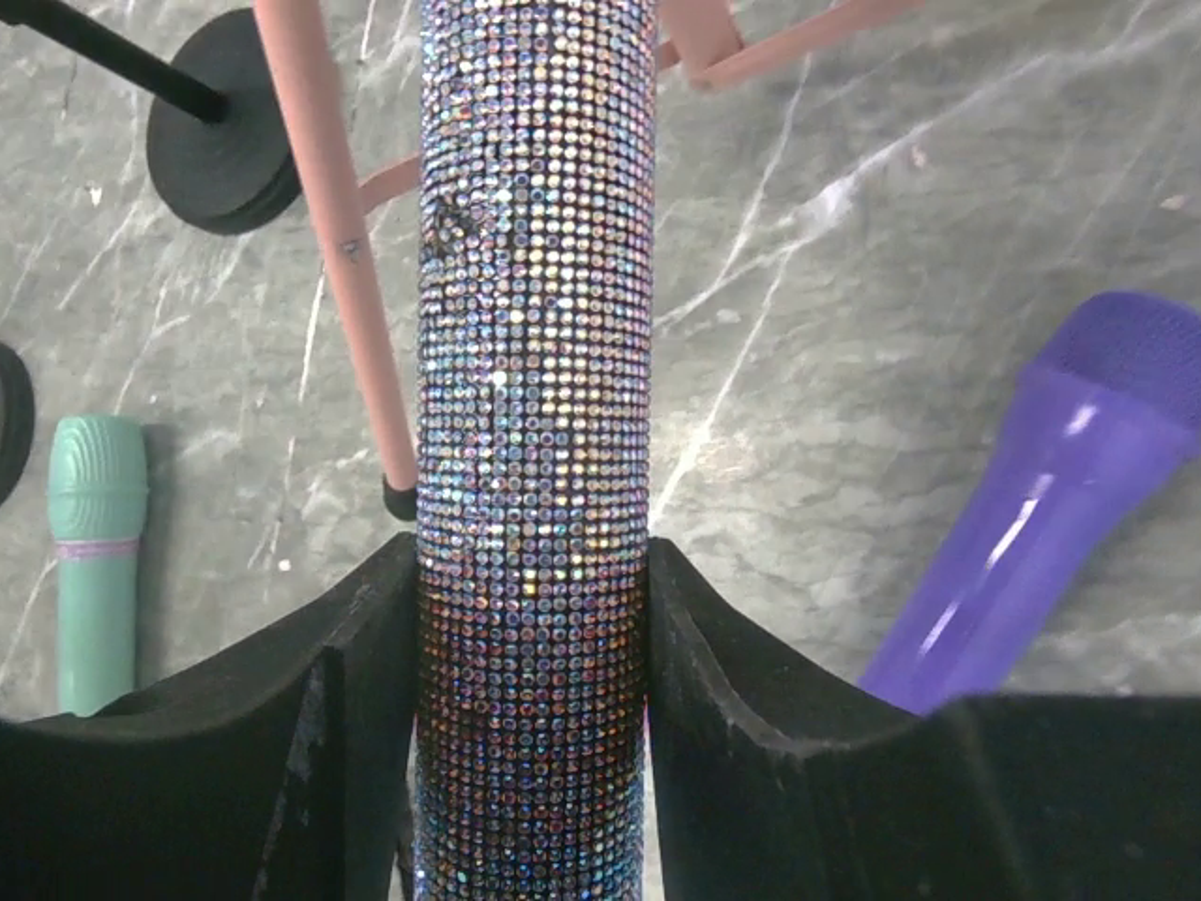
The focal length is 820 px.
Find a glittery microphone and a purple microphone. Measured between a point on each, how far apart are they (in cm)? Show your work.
Glittery microphone: pixel (535, 201), depth: about 11.4 cm
Purple microphone: pixel (1121, 383), depth: about 21.2 cm
Gap in the image plane: about 15.1 cm
Depth gap = 21.2 - 11.4 = 9.8 cm
Total distance = sqrt(gap in the image plane^2 + depth gap^2) = sqrt(15.1^2 + 9.8^2) = 18.0 cm
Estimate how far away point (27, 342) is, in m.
0.48
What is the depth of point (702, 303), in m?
0.31
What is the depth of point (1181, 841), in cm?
3.0
